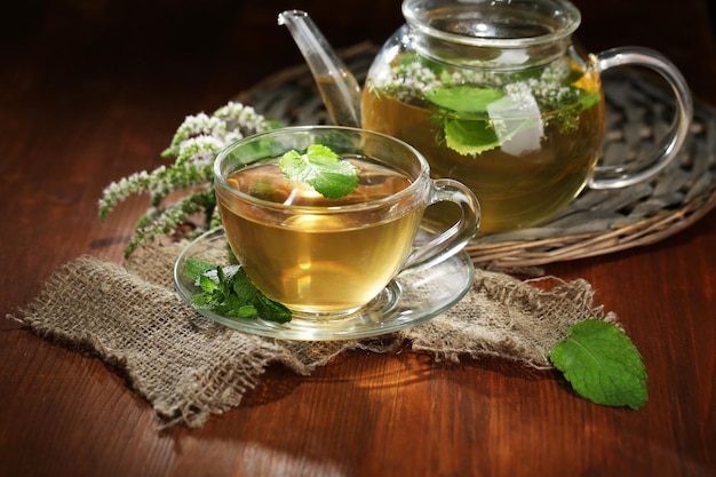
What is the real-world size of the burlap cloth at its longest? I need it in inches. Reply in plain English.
The length of the burlap cloth is about 11.1 inches.
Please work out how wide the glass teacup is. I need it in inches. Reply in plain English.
The true width of the glass teacup is 4.7 inches.
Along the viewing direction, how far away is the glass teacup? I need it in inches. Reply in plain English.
The glass teacup appears at a camera distance of 27.1 inches.
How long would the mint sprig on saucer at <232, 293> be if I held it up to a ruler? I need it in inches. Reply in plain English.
The maximum extent of the mint sprig on saucer at <232, 293> is roughly 2.1 inches.
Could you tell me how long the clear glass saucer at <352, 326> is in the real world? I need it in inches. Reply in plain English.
In the real world, the longest dimension of the clear glass saucer at <352, 326> is about 5.2 inches.
